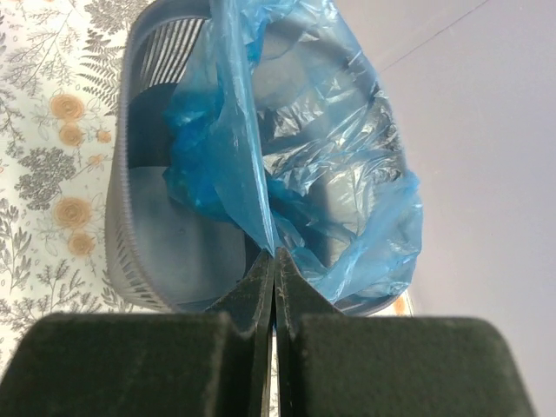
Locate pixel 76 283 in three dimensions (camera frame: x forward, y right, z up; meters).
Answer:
(0.413, -0.246, -0.087)

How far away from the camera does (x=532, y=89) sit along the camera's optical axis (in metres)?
0.54

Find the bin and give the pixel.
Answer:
(129, 217)

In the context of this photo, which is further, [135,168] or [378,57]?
[378,57]

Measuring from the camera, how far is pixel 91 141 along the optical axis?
46.3cm

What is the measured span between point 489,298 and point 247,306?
26.59 inches

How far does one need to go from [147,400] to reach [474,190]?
70.2cm

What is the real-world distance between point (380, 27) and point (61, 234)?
735 mm

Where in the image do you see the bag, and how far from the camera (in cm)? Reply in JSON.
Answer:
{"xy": [334, 174], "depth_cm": 31.3}

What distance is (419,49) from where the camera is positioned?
681mm

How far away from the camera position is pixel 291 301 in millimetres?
88

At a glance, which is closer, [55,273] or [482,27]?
[55,273]

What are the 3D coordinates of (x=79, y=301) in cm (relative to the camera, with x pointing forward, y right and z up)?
(40.9, -24.1, -10.8)

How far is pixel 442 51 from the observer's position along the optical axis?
0.64m

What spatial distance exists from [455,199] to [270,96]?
0.49 m

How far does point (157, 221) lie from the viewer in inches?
19.01

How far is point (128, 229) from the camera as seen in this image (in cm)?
18.0

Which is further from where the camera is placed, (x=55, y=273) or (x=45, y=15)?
(x=45, y=15)

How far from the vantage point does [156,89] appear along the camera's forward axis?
31.2 centimetres
